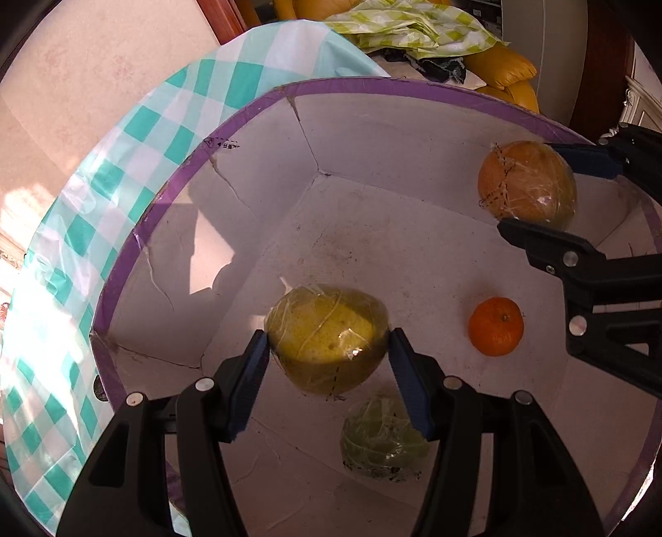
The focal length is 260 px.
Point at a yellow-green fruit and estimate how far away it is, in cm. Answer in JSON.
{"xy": [327, 334], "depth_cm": 10.0}
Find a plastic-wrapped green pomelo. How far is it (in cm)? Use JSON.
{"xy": [380, 444], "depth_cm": 11.8}
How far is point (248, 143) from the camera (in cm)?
18.2
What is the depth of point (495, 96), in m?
0.558
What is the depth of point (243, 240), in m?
0.217
